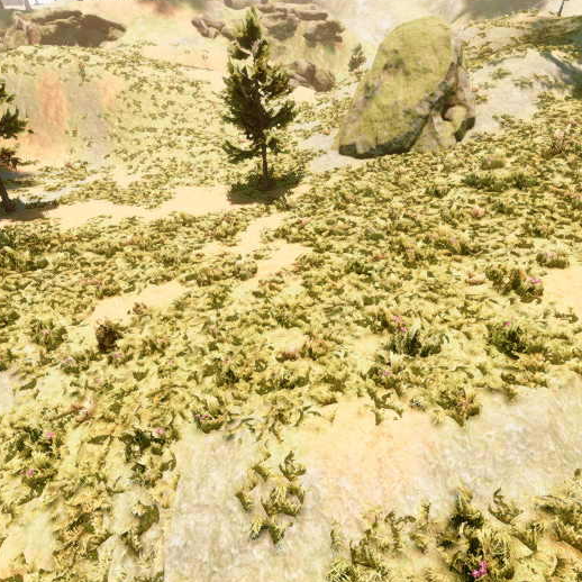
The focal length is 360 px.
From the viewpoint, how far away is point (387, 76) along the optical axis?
1584cm

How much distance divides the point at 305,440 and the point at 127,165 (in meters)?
21.7

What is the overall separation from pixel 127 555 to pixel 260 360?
10.5 ft

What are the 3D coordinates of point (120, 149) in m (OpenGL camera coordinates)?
(-10.17, 8.34, -22.28)

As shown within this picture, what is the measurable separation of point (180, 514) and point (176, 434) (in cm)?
123

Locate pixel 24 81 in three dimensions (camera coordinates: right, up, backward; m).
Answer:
(-15.77, 12.30, -22.38)

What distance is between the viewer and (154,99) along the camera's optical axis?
22.7 meters

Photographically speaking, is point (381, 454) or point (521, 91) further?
point (521, 91)

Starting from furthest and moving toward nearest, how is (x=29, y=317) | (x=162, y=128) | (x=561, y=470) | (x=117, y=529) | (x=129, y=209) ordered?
(x=162, y=128)
(x=129, y=209)
(x=29, y=317)
(x=117, y=529)
(x=561, y=470)

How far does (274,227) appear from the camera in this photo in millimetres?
12631

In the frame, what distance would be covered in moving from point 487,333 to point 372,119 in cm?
1260

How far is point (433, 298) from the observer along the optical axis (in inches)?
258

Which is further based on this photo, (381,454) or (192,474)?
(192,474)

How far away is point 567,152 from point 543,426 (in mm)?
10055

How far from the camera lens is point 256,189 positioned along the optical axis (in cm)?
1686

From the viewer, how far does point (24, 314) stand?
8.62 metres

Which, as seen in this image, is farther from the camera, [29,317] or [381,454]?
[29,317]

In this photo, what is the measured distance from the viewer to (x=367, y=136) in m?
15.5

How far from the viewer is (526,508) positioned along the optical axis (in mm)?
3709

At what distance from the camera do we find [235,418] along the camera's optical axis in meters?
5.13

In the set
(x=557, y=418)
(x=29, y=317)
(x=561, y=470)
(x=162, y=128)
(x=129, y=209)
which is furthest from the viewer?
(x=162, y=128)

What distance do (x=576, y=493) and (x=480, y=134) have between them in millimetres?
14004

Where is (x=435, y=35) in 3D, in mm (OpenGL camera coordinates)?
(5647, 9906, -14725)
